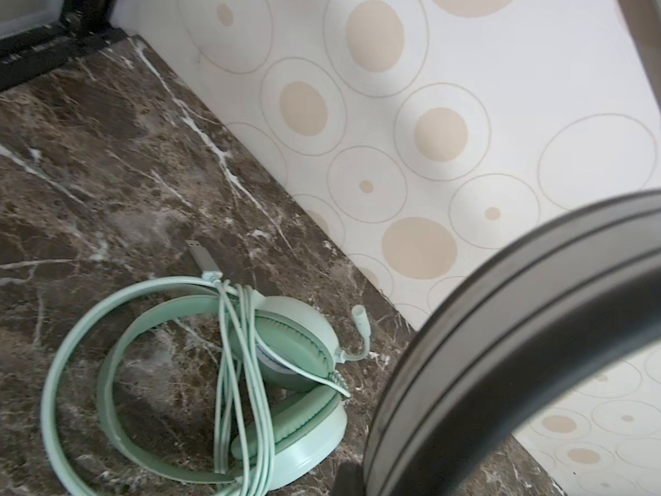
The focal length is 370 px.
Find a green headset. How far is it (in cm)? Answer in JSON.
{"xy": [281, 342], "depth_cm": 32.0}
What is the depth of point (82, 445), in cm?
27.1
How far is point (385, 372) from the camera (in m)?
0.532
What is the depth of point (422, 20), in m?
0.339
